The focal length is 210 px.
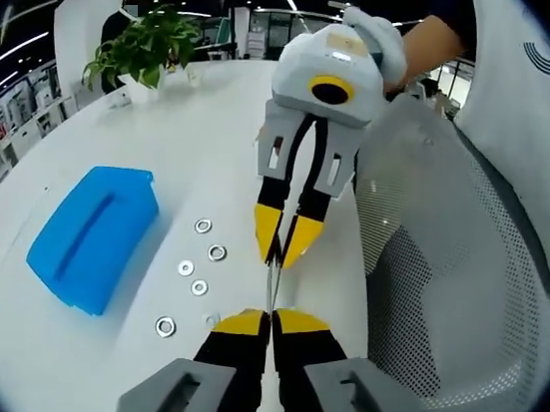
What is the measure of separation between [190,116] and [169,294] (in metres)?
0.429

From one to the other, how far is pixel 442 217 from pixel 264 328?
235 mm

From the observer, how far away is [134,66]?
395mm

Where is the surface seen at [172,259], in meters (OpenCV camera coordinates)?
(-0.104, 0.054, 0.189)

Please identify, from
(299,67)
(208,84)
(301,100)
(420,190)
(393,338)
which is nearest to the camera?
(299,67)

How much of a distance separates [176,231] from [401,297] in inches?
10.17

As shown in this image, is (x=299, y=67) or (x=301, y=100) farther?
(x=301, y=100)

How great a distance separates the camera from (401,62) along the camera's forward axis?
92 millimetres

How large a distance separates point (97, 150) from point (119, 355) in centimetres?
43.9

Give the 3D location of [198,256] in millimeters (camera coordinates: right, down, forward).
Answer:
(-77, 50, 196)

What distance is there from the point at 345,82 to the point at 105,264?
235 mm

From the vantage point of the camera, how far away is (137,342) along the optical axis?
12.4cm

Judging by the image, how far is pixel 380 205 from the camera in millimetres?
276

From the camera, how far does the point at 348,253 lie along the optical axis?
21.4 centimetres

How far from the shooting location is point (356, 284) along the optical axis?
188mm

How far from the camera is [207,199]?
255 mm

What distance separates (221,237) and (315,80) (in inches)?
6.84

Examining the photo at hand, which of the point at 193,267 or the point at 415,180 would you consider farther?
the point at 415,180

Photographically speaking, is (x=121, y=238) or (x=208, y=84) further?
(x=208, y=84)

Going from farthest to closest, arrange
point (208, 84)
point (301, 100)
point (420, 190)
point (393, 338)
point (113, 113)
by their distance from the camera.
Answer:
point (208, 84)
point (113, 113)
point (420, 190)
point (393, 338)
point (301, 100)

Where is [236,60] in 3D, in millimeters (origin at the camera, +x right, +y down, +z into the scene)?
(-294, -1154, 1352)

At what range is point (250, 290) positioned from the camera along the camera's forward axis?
0.583ft

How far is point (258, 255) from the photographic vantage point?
0.671 ft
